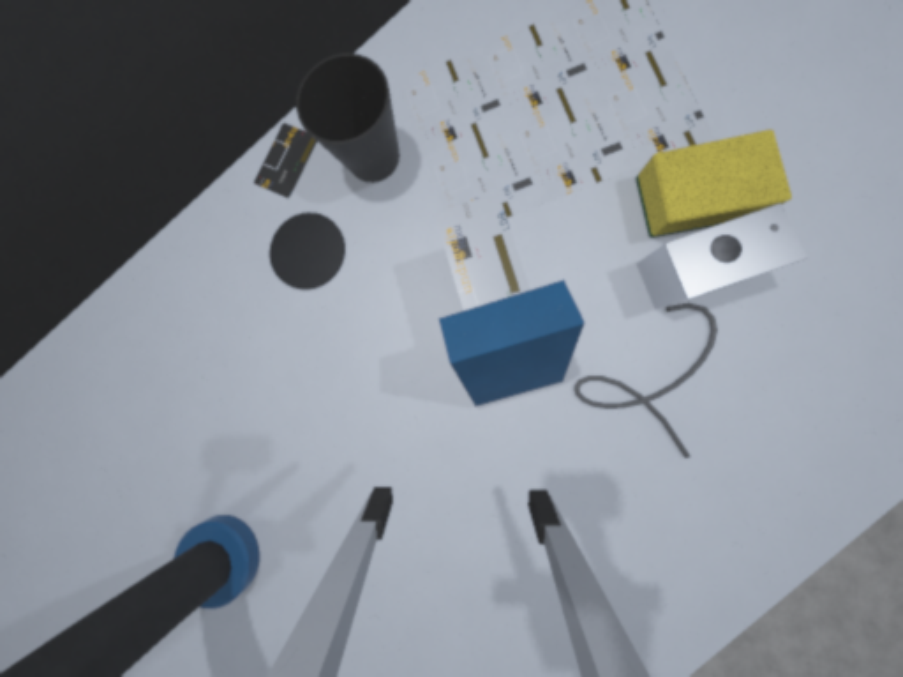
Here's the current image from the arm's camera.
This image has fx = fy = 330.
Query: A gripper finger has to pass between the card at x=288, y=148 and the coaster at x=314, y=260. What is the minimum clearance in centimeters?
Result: 2.6 centimeters.
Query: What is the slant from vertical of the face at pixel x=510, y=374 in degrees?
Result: 20 degrees.
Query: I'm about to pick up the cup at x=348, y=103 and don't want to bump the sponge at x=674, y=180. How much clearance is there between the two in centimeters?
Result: 25.7 centimeters.
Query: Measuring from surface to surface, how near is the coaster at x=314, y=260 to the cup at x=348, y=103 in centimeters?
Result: 5.8 centimeters.
